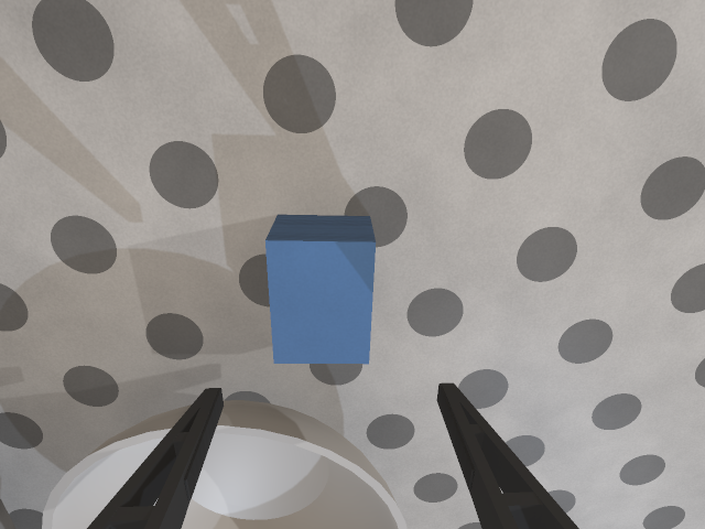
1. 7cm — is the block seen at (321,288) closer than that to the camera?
No
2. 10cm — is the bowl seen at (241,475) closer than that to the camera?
No
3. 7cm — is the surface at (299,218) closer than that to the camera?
No
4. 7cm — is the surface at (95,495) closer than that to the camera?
No
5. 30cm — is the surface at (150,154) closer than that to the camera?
Yes
